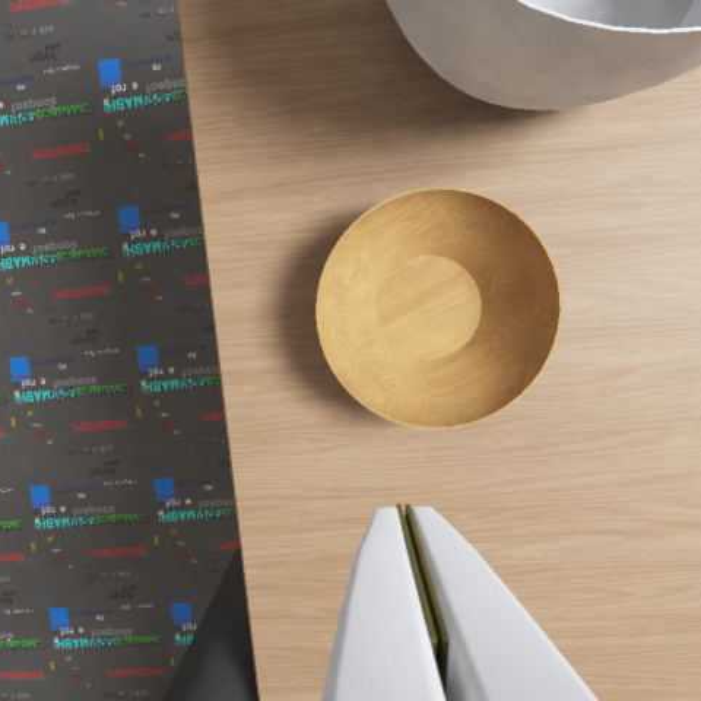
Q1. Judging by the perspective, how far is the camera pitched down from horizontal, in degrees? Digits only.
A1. 83

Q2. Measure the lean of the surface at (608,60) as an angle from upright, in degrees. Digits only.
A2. 2

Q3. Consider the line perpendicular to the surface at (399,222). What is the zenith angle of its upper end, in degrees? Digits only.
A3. 52

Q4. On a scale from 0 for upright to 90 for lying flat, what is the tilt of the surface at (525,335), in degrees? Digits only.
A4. 38

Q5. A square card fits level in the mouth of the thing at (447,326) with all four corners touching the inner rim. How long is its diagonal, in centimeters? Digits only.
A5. 15.4

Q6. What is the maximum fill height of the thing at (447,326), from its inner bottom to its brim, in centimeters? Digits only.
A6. 5.0

